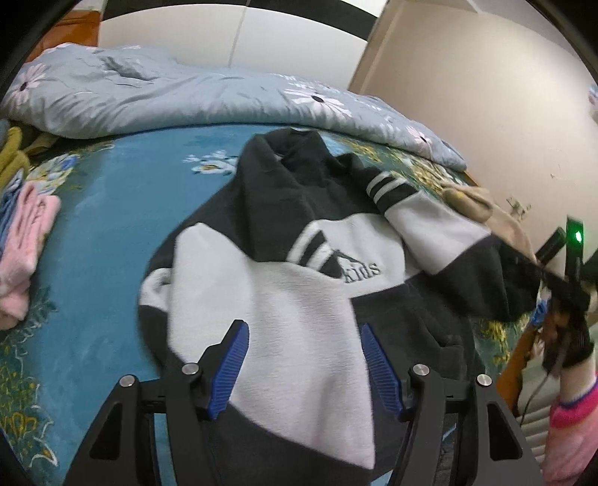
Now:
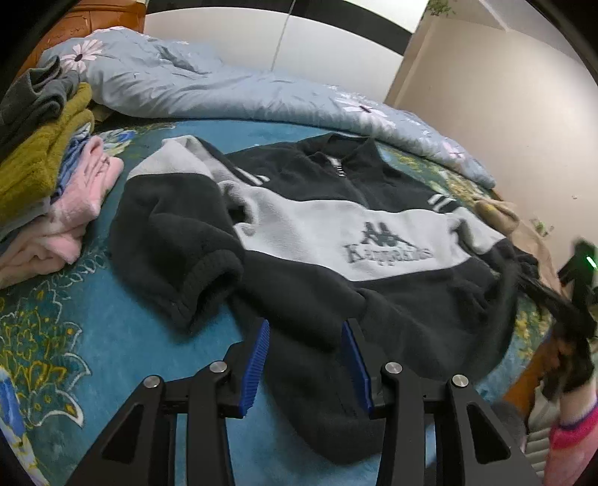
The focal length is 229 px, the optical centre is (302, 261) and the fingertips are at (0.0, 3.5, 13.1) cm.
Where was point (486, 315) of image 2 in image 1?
[441, 337]
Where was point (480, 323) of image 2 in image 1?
[438, 344]
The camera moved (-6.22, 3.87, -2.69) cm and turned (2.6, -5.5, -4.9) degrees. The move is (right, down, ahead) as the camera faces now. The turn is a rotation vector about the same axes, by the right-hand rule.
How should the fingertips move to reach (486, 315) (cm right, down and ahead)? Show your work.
Match in image 1: (441, 337)
Lens distortion: significant, but it mostly cancels in the depth
Corrected for the turn = (441, 337) rotated by (-2.6, 5.5, 4.9) degrees = (468, 368)
Shift in y = 368 - 315 = 53 px
Pixels from centre = 368 - 261 = 107 px
Depth = (focal length * move down - pixels from centre * move ahead) / shift = (229 * 3.87 - 107 * (-2.69)) / 53 = (886.23 - (-287.83)) / 53 = 1174.06 / 53 = 22.2 cm
Right of the camera ~ 24.1 cm
Down from the camera ~ 7.1 cm
From the fingertips = (right, down, depth) - fingertips = (24.1, 7.1, 22.2) - (0.0, 3.5, 13.1) = (24.1, 3.6, 9.1) cm
Between the fingers? no
